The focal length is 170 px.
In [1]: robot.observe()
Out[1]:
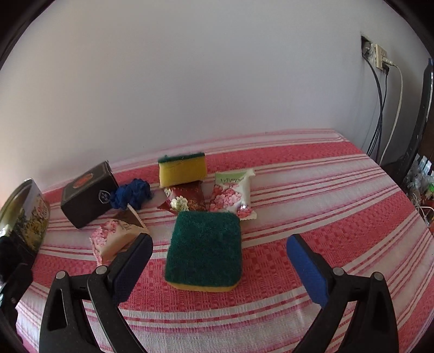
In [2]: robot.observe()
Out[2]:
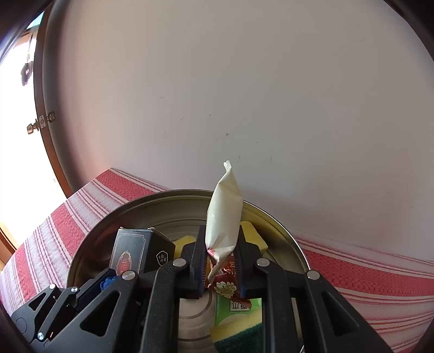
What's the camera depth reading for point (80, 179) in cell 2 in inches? Approx. 22.4 in.
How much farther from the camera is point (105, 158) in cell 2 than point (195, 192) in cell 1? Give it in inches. 9.4 in.
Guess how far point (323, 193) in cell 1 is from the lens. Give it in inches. Approx. 7.6 in.
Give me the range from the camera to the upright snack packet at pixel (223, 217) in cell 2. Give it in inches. Approx. 3.8 in.
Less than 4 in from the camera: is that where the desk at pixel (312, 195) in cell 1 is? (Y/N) N.
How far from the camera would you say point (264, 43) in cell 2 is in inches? Approx. 5.5 in.
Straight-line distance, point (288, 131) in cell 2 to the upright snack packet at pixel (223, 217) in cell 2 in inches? Approx. 6.0 in.
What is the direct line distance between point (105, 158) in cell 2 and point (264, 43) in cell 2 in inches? Approx. 19.6 in.
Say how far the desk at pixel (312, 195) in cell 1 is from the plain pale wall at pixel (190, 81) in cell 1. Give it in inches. Approx. 10.3 in.
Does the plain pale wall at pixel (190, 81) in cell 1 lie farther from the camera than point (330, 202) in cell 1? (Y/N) Y.
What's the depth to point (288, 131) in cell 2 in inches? Approx. 7.5 in.
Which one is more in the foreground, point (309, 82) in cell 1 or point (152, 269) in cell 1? Point (152, 269) in cell 1.
